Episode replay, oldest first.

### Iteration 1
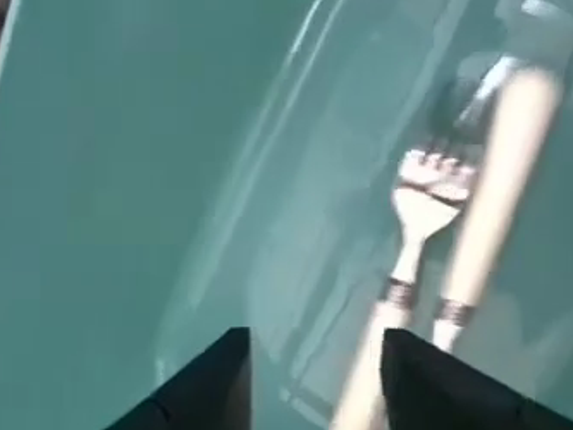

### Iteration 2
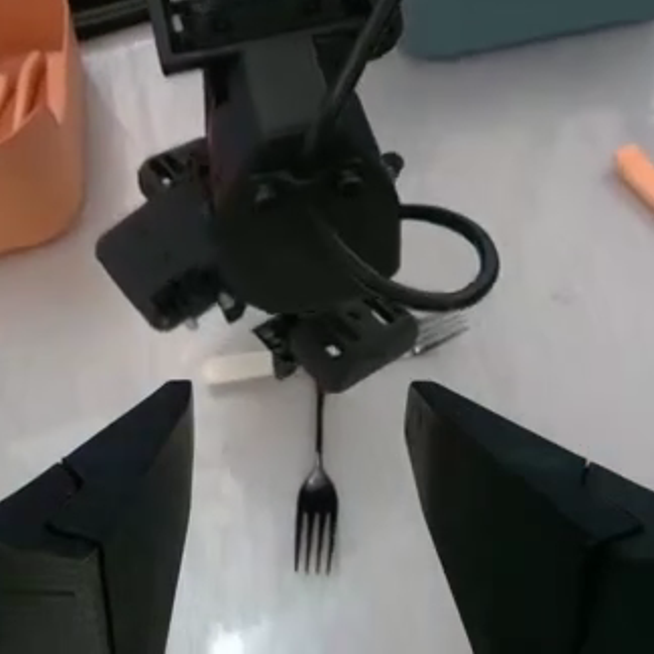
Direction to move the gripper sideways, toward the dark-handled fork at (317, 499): right.
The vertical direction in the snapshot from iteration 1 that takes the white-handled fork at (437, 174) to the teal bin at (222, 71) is up.
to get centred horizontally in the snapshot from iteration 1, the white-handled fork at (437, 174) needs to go left.
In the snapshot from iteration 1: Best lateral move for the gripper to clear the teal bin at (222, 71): right.
